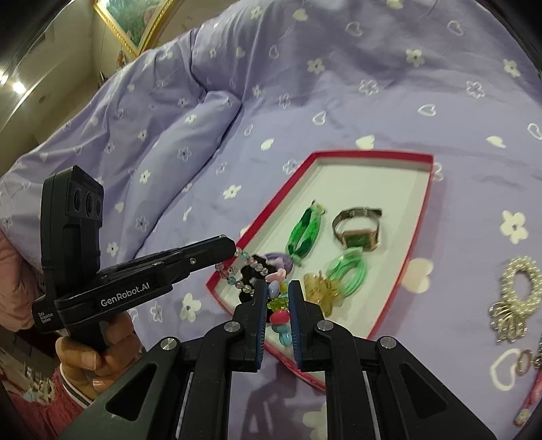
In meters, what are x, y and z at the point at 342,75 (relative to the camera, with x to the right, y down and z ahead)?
(0.154, -0.357, 0.357)

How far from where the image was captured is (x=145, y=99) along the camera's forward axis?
58.7cm

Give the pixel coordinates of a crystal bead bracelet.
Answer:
(241,271)

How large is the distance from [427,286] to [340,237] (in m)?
0.11

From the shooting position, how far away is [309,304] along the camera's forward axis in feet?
0.33

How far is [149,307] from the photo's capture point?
351 mm

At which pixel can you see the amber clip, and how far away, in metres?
(318,291), 0.187 metres

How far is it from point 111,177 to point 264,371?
74.1 cm

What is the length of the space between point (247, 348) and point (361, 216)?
216 mm

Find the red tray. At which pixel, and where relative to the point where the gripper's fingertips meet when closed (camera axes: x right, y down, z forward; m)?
(395,194), offset (0.152, -0.084, 0.103)

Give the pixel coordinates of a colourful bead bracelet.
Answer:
(279, 306)

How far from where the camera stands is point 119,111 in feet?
1.71

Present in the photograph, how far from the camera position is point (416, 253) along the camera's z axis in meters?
0.17

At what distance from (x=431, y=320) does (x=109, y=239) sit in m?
0.75

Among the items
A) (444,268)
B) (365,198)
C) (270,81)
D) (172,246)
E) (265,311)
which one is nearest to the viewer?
(265,311)

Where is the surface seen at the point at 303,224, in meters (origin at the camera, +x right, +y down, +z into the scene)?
(0.036, -0.010, 0.273)

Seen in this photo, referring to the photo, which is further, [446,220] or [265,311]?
[446,220]

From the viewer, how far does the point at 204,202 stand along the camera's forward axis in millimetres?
472

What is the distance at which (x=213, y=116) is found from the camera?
0.60m

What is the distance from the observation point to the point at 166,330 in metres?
0.28

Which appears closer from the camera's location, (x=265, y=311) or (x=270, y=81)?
(x=265, y=311)
